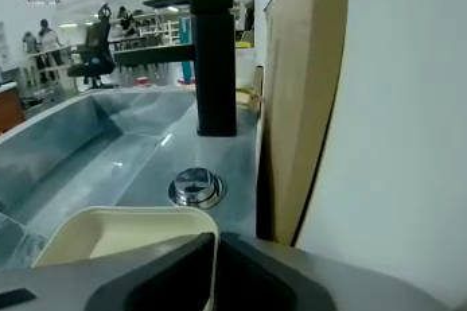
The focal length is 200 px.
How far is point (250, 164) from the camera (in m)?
0.216
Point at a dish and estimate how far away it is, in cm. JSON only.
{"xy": [125, 234], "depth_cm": 15.5}
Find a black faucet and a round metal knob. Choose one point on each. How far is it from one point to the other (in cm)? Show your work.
Black faucet: at (213, 63), depth ≈ 22.3 cm
Round metal knob: at (194, 185), depth ≈ 17.7 cm
Difference across the image ≈ 12.6 cm
Depth difference = 22.3 − 17.7 = 4.6 cm
Total distance = √(difference across the image² + depth difference²) = √(12.6² + 4.6²) = 13.4 cm
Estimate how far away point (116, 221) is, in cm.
15.6
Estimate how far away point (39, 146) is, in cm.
36.6
